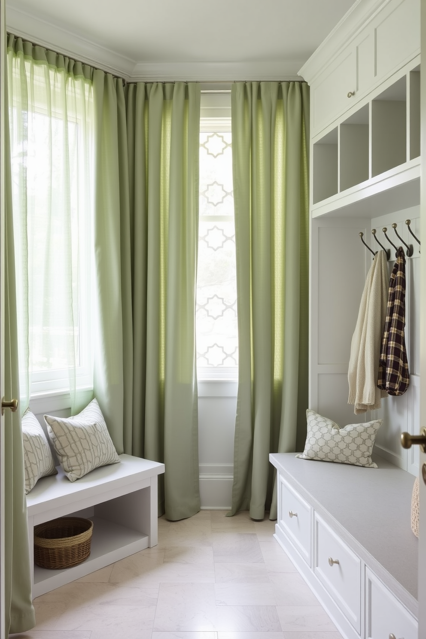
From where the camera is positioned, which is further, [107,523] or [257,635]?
[107,523]

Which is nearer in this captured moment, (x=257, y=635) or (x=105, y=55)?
(x=257, y=635)

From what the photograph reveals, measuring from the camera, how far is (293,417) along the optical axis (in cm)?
319

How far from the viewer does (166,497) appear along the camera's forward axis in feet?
10.5

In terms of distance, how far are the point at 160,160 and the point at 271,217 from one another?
0.78m

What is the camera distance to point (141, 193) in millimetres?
3246

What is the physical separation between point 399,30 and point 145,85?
170cm

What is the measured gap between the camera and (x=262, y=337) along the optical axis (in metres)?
3.24

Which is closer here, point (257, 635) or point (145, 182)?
point (257, 635)

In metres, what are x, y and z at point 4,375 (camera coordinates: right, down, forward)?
(-0.74, 0.20, 1.86)

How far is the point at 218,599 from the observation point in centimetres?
232

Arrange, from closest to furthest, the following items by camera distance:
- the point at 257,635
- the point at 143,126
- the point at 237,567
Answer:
the point at 257,635 → the point at 237,567 → the point at 143,126

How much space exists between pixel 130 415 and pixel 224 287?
1.03m

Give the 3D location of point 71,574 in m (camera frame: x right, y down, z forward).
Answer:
(-0.67, 1.21, 2.48)

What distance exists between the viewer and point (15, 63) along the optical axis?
104 inches

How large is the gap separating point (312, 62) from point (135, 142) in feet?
3.75

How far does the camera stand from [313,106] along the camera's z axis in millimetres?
2992

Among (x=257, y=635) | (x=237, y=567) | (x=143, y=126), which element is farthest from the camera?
(x=143, y=126)

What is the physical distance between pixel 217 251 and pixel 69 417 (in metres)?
1.41

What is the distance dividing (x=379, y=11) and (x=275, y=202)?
1266mm

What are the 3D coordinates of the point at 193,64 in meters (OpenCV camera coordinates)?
(-0.12, -1.58, 3.23)

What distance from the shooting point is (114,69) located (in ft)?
10.3

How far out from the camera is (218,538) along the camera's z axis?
9.68ft
